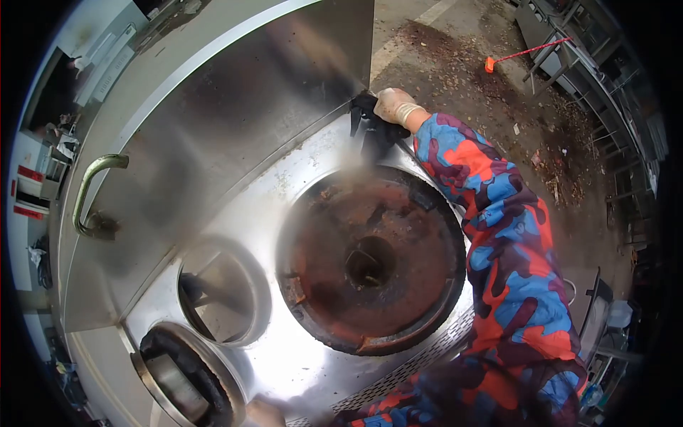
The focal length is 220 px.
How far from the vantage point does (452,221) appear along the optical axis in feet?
1.32

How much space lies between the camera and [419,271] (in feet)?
1.53

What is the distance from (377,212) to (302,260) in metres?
0.20

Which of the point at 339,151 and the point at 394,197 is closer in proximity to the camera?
the point at 394,197

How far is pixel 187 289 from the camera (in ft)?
1.67

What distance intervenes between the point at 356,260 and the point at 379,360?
0.63 meters

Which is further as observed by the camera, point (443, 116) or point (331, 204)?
point (331, 204)

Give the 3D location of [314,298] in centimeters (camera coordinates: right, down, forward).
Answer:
(-5.7, 18.5, 43.9)

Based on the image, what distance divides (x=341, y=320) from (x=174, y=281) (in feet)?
1.66

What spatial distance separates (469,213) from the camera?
0.904 feet

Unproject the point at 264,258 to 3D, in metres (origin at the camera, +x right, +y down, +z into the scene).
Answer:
(-0.186, 0.112, 0.494)

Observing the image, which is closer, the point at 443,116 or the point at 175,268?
the point at 443,116

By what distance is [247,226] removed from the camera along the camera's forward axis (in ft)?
1.65

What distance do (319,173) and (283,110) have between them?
181 mm

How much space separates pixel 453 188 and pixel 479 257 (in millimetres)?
118

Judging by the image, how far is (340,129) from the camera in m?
0.54

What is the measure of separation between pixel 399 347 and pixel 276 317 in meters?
0.29

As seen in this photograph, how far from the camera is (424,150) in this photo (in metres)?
0.32

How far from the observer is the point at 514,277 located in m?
0.16

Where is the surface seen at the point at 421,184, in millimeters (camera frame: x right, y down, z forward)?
(157, -53, 402)

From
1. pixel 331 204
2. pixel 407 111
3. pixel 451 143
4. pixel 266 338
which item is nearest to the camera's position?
pixel 451 143

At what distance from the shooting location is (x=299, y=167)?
0.53 metres

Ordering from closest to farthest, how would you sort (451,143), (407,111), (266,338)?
(451,143) < (407,111) < (266,338)
